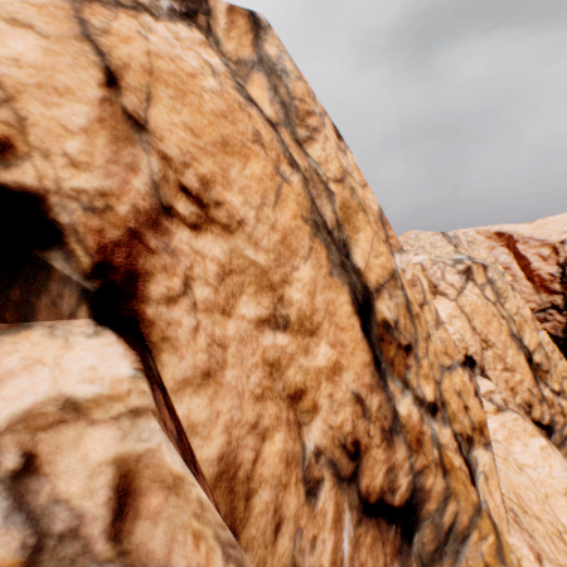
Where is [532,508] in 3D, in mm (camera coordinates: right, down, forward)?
(10569, 9687, 17482)

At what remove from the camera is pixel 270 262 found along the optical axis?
21.3 ft

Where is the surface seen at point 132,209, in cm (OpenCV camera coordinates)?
(-169, -81, 445)

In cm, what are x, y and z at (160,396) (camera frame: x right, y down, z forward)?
(-109, 100, 340)

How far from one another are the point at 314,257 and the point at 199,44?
13.8 ft

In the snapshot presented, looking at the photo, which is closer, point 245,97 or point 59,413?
point 59,413

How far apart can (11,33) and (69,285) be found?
9.28 feet

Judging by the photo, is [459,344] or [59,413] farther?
[459,344]

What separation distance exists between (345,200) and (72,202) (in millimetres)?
6275

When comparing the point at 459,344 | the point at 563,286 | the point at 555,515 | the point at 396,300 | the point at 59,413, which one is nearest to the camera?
the point at 59,413

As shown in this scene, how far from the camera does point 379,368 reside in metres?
8.22

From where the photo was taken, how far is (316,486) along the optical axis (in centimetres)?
588

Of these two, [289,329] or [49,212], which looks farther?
[289,329]

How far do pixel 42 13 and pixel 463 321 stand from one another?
2729 cm

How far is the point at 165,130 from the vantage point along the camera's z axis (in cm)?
554

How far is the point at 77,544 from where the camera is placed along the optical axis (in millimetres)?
2100

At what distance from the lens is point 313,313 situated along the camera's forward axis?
6.99 meters

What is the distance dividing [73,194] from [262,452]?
3733 millimetres

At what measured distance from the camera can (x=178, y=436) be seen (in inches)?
131

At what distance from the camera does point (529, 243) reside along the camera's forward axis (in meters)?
46.7

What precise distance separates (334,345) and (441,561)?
5.70 meters

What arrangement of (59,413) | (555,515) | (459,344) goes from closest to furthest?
(59,413)
(555,515)
(459,344)

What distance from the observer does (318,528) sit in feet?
18.5
